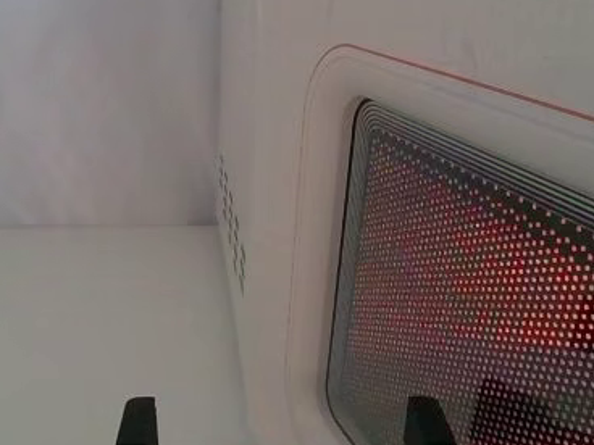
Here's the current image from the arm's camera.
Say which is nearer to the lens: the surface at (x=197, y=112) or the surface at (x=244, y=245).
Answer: surface at (x=244, y=245)
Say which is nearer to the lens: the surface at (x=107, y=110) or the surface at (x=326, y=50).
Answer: surface at (x=326, y=50)
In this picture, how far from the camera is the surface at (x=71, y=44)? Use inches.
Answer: 19.4
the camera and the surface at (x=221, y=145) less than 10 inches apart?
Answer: No
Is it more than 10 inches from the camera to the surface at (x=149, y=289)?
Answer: Yes
